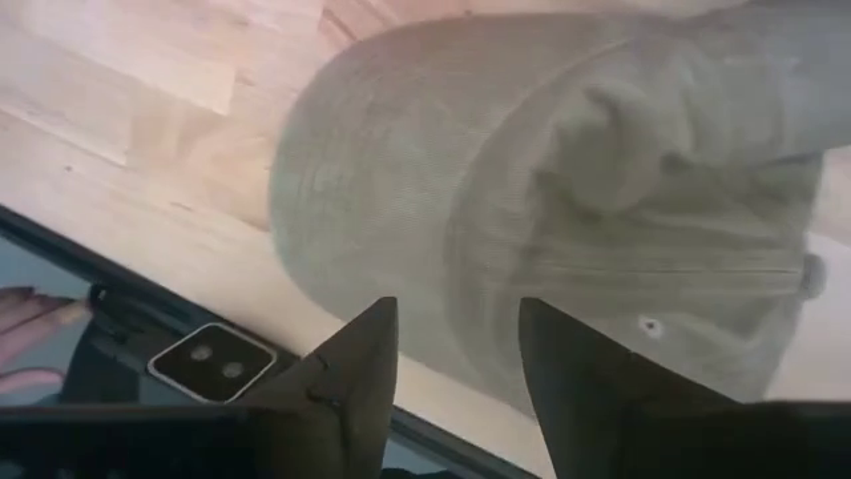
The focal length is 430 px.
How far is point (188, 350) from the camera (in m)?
0.201
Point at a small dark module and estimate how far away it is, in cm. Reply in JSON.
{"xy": [213, 358], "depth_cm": 20.1}
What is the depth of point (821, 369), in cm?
16.4
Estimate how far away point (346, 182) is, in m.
0.151
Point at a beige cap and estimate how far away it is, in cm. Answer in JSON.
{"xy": [572, 173], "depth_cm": 11.9}
